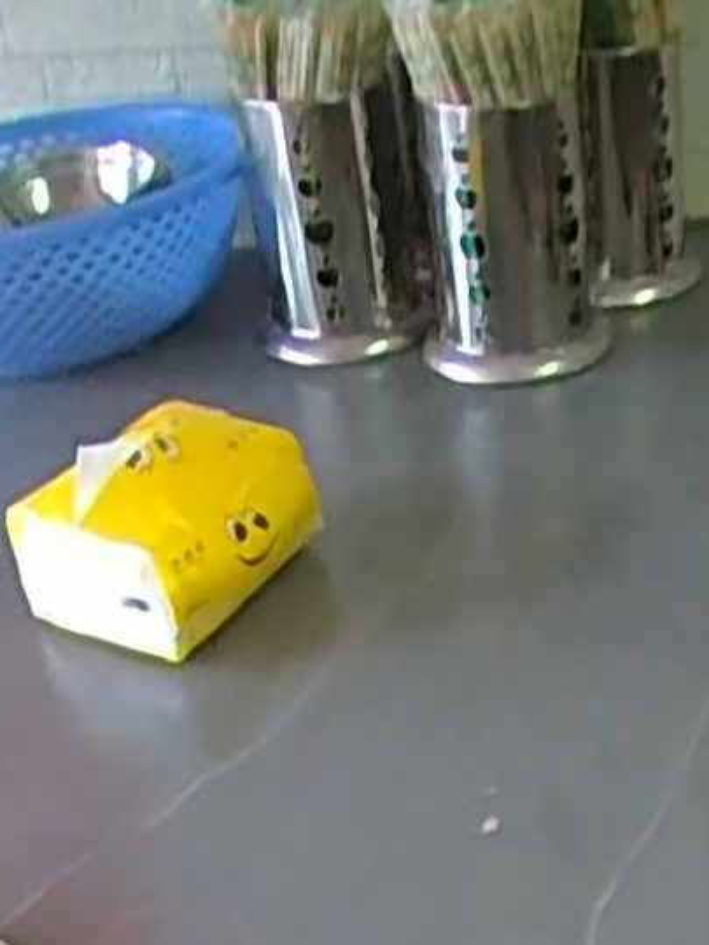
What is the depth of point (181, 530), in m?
0.594
